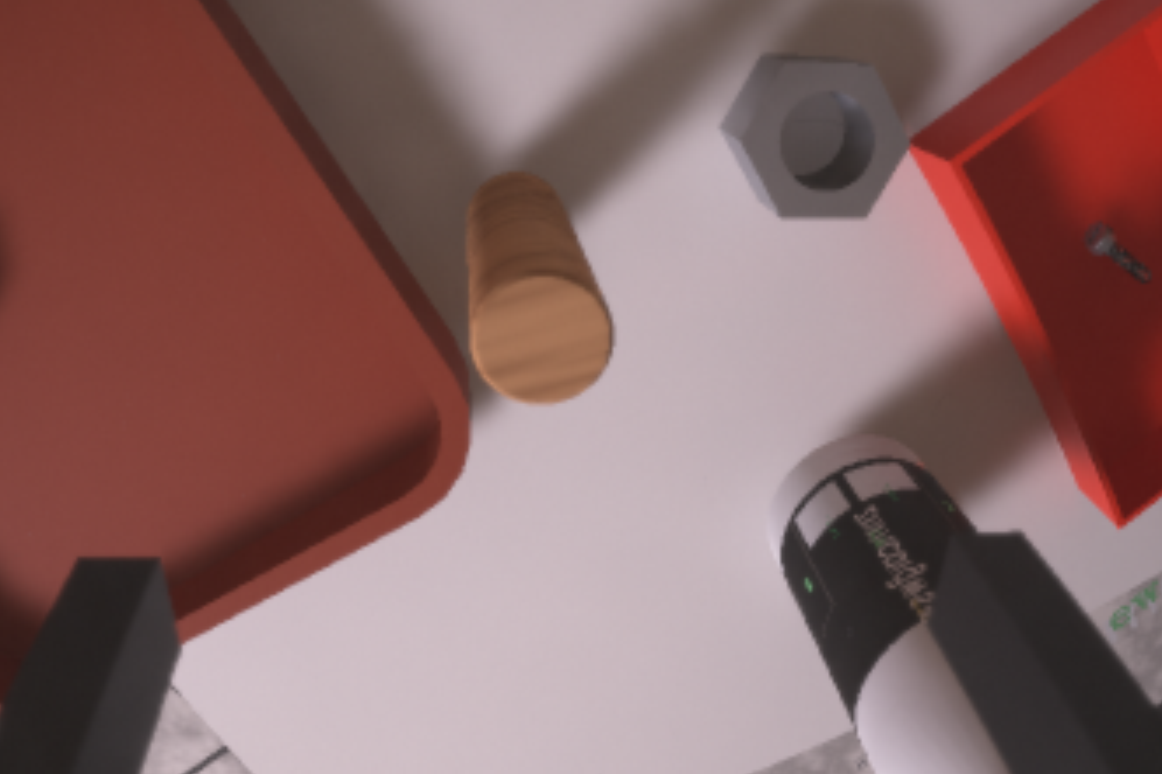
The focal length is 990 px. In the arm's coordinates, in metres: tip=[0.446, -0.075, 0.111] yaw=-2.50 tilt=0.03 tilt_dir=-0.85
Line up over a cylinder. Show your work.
Cylinder: pixel (533, 295)
Spot straight below the gripper: (526, 344)
Offset right in the picture ≈ 0.002 m
Offset up in the picture ≈ 0.009 m
Picture right, in the arm's axes = (cos(yaw), sin(yaw)) = (cos(-2.50), sin(-2.50)) = (-0.801, -0.598)
Picture up, in the arm's axes = (-sin(yaw), cos(yaw)) = (0.598, -0.801)
Move = offset right × picture right + offset up × picture up = 0.002 × (-0.801, -0.598) + 0.009 × (0.598, -0.801) = (0.004, -0.008) m
Goal = tip + move = (0.446, -0.075) + (0.004, -0.008) = (0.450, -0.083) m
Distance to move = √(0.004² + (-0.008)²) = 0.009 m
Lined up already (within 0.02 m)? 0.009 < 0.02, so yes
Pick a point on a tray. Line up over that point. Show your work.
Tray: pixel (78, 306)
Spot straight below the gripper: (526, 344)
Offset right in the picture ≈ -0.115 m
Offset up in the picture ≈ -0.017 m (as if seen from straight overhead; perspective puts the point's pixel above the landing spot)
Picture right, in the arm's axes = (cos(yaw), sin(yaw)) = (cos(-2.50), sin(-2.50)) = (-0.801, -0.598)
Picture up, in the arm's axes = (-sin(yaw), cos(yaw)) = (0.598, -0.801)
Move = offset right × picture right + offset up × picture up = -0.115 × (-0.801, -0.598) + (-0.017) × (0.598, -0.801) = (0.082, 0.082) m
Goal = tip + move = (0.446, -0.075) + (0.082, 0.082) = (0.528, 0.007) m
Distance to move = √(0.082² + 0.082²) = 0.116 m
Lined up already (within 0.02 m)? 0.116 ≥ 0.02, so no
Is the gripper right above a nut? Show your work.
Nut: pixel (855, 155)
Spot straight below the gripper: (526, 344)
Offset right in the picture ≈ 0.088 m
Offset up in the picture ≈ 0.021 m
Picture right, in the arm's axes = (cos(yaw), sin(yaw)) = (cos(-2.50), sin(-2.50)) = (-0.801, -0.598)
Picture up, in the arm's axes = (-sin(yaw), cos(yaw)) = (0.598, -0.801)
Move = offset right × picture right + offset up × picture up = 0.088 × (-0.801, -0.598) + 0.021 × (0.598, -0.801) = (-0.058, -0.069) m
Goal = tip + move = (0.446, -0.075) + (-0.058, -0.069) = (0.388, -0.144) m
Distance to move = √((-0.058)² + (-0.069)²) = 0.090 m
Lined up (within 0.02 m)? 0.090 ≥ 0.02, so no
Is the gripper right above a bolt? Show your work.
Bolt: pixel (1114, 250)
Spot straight below the gripper: (526, 344)
Offset right in the picture ≈ 0.175 m
Offset up in the picture ≈ 0.000 m
Picture right, in the arm's axes = (cos(yaw), sin(yaw)) = (cos(-2.50), sin(-2.50)) = (-0.801, -0.598)
Picture up, in the arm's axes = (-sin(yaw), cos(yaw)) = (0.598, -0.801)
Move = offset right × picture right + offset up × picture up = 0.175 × (-0.801, -0.598) + 0.000 × (0.598, -0.801) = (-0.140, -0.105) m
Goal = tip + move = (0.446, -0.075) + (-0.140, -0.105) = (0.306, -0.180) m
Distance to move = √((-0.140)² + (-0.105)²) = 0.175 m
Lined up (within 0.02 m)? 0.175 ≥ 0.02, so no
